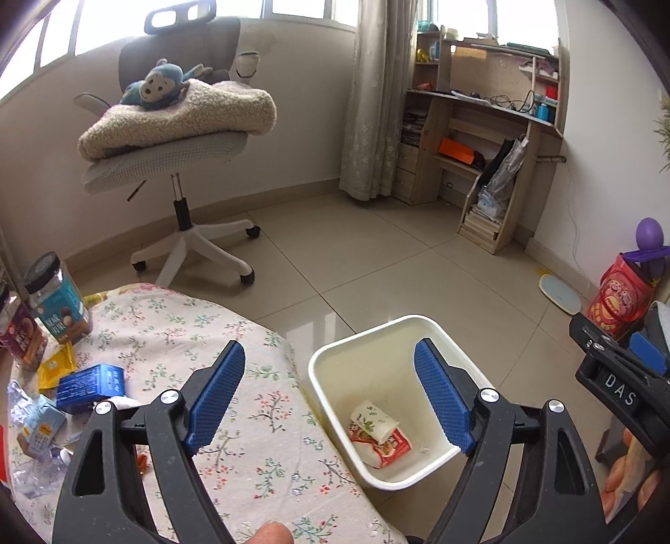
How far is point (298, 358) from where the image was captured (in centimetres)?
64.4

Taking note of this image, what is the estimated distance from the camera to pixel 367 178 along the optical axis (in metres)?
1.287

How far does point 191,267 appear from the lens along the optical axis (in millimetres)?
909

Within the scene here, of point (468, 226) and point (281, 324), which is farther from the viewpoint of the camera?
point (468, 226)

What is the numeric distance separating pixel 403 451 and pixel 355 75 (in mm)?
1500

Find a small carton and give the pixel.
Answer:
(40,429)

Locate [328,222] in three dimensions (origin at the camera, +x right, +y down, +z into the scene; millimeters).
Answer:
(-10, -267, 1233)

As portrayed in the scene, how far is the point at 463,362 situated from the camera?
0.340m

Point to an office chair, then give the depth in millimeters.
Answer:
(176, 138), 461 millimeters

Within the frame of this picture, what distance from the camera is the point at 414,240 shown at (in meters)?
1.153

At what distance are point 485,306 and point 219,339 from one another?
0.867 meters

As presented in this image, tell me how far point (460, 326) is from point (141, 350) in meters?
0.838

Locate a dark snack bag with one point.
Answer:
(19, 335)

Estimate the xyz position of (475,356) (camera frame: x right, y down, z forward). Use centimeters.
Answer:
(42.9, 23.3, 65.3)

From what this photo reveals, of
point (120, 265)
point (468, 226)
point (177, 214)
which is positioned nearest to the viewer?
point (177, 214)

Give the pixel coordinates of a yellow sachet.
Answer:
(57,368)

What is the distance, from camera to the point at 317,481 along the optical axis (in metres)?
0.211

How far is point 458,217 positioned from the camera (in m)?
1.424

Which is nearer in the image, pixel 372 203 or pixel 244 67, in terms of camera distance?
pixel 244 67

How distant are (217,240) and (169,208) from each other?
347 millimetres

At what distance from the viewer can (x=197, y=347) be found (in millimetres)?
339

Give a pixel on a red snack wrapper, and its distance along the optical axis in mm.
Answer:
(392, 452), 411 mm

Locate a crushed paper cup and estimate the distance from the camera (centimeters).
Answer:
(373, 421), 42.4 centimeters
